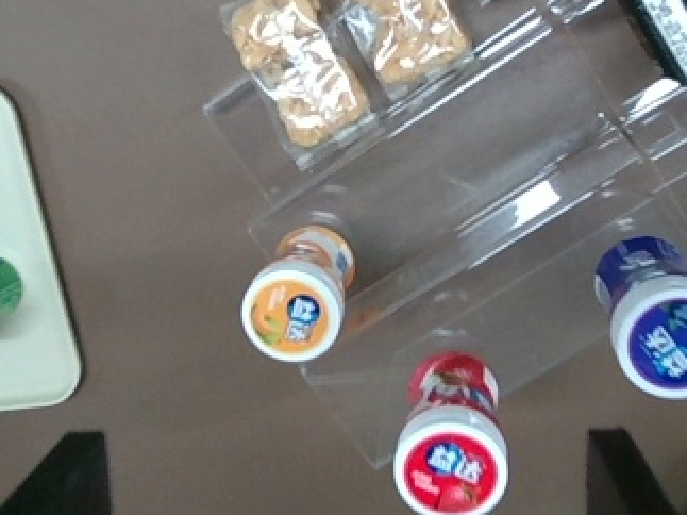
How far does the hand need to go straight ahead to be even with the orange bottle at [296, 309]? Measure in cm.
28.3cm ahead.
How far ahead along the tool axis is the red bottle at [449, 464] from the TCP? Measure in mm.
It's 224mm.
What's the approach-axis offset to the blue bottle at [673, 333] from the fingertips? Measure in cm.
Still 21.2cm.
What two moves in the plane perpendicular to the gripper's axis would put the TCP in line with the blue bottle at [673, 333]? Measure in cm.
In the tool frame, pointing the fingers straight at the blue bottle at [673, 333] calls for a shift of 12.9cm to the right and 5.4cm down.
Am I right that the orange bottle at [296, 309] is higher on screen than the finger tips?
Yes.
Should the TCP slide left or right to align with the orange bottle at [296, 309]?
Easy: left.
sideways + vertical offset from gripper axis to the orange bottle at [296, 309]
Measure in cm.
Move the gripper 5.2cm to the left and 6.6cm down.
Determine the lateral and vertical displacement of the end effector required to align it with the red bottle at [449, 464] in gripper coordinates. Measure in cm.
The in-plane displacement from the gripper axis to the red bottle at [449, 464] amounts to 2.9cm to the right and 12.4cm down.
